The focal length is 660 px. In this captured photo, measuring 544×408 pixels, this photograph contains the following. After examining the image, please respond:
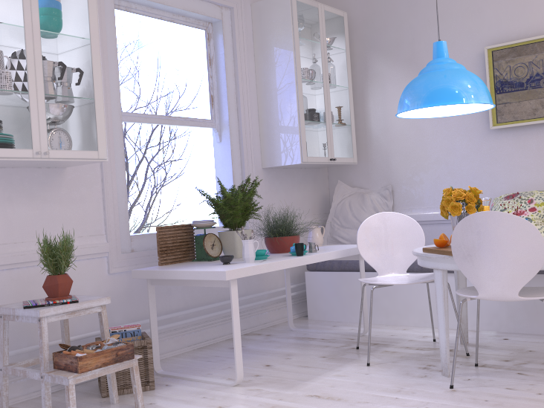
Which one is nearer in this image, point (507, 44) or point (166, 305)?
point (166, 305)

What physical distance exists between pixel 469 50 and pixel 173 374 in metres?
3.32

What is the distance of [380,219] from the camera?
13.7ft

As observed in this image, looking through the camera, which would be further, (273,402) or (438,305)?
(438,305)

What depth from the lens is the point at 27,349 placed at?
3.52m

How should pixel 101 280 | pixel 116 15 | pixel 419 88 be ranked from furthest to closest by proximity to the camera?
pixel 116 15
pixel 101 280
pixel 419 88

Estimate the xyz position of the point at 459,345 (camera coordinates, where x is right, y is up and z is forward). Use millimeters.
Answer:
(1151, -866, 4023)

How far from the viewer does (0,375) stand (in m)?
3.25

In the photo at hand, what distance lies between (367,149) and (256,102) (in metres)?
1.12

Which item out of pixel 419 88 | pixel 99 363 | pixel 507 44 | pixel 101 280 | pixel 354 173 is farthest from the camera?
pixel 354 173

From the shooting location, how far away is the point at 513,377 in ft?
10.7

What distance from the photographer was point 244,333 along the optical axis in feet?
15.9

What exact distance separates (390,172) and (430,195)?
41 cm

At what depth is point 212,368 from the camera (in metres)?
3.90

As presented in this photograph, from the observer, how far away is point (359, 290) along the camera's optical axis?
4969mm

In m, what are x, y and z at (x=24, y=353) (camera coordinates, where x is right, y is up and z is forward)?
(-1.33, -0.80, 3.57)

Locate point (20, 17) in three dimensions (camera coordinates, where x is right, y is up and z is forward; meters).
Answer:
(-1.22, 0.91, 3.22)

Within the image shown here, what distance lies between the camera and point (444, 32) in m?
5.24

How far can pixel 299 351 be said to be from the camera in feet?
13.7

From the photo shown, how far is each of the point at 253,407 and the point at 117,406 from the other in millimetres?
700

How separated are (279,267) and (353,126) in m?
2.26

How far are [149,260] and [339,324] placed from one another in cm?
158

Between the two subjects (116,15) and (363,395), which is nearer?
(363,395)
